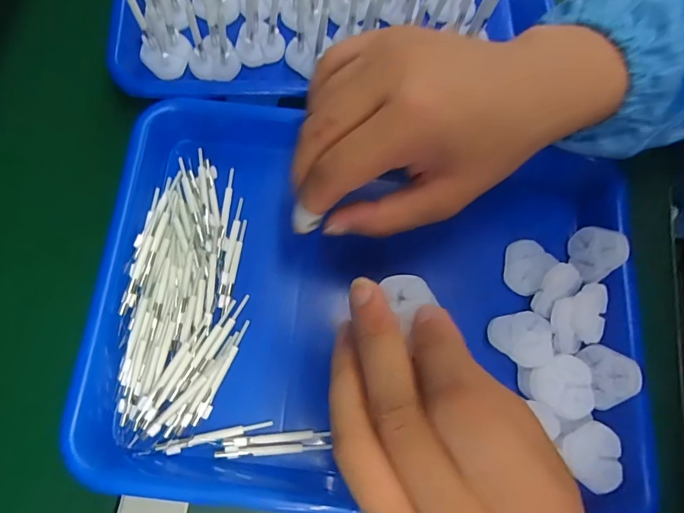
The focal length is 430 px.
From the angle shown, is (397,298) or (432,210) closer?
(397,298)

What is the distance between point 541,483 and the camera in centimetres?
14.2

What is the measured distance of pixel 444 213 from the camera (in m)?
0.234

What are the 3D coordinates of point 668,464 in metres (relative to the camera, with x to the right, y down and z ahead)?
(0.209, 0.136, 0.303)

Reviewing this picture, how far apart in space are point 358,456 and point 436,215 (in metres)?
0.128

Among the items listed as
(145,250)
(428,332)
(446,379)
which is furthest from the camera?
(145,250)

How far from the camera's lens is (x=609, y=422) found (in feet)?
0.895

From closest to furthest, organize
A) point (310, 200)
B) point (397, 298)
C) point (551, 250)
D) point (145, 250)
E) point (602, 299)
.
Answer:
point (397, 298), point (310, 200), point (145, 250), point (602, 299), point (551, 250)

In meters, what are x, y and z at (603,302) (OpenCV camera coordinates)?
(0.163, 0.030, 0.294)

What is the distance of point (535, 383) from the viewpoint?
0.273m

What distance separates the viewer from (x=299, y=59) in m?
0.334

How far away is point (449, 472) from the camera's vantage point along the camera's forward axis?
147 mm

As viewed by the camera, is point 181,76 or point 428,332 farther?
point 181,76

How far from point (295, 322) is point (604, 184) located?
250 mm

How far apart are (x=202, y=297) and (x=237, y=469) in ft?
0.344

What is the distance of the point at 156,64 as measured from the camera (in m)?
0.312

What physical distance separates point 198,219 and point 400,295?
0.510 ft

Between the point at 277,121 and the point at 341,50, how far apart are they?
7.7cm

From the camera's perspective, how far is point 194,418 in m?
0.248

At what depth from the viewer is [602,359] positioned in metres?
0.282

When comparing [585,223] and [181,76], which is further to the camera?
[585,223]

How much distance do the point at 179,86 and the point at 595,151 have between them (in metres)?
0.271

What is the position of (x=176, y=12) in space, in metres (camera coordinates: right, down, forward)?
(-0.129, -0.187, 0.327)
